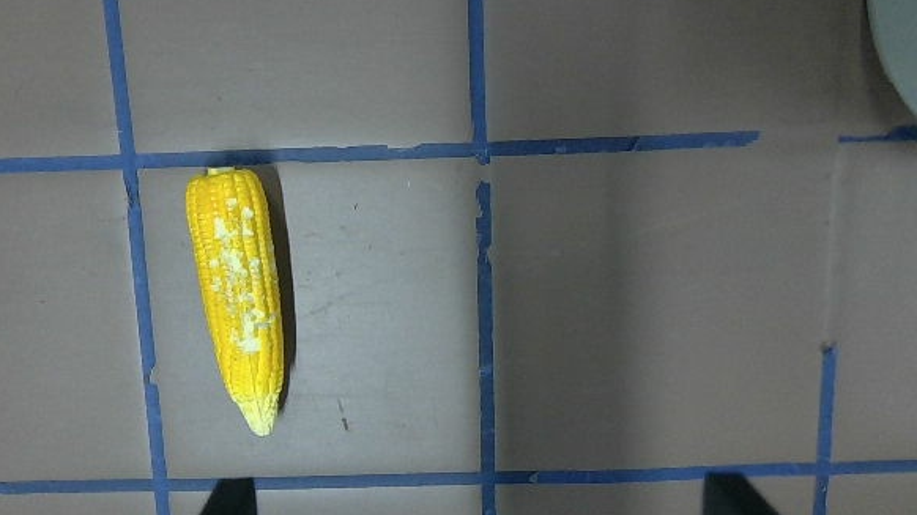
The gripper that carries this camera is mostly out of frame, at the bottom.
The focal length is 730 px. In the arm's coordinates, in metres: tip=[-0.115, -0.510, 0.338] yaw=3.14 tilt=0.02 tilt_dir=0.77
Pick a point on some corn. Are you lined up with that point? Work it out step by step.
Corn: at (226, 200)
Going straight down, the gripper lands at: (446, 252)
Error right in the image ~ -0.136 m
Error up in the image ~ 0.042 m
Image right, in the arm's axes = (cos(yaw), sin(yaw)) = (cos(3.14), sin(3.14)) = (-1.000, 0.002)
Image up, in the arm's axes = (-sin(yaw), cos(yaw)) = (-0.002, -1.000)
Move = error right * image right + error up * image up = -0.136 * (-1.000, 0.002) + 0.042 * (-0.002, -1.000) = (0.136, -0.042) m
Goal = tip + move = (-0.115, -0.510) + (0.136, -0.042) = (0.021, -0.552) m
Distance to move = sqrt(0.136**2 + (-0.042)**2) = 0.142 m
Lined up (within 0.02 m)? 0.142 >= 0.02, so no
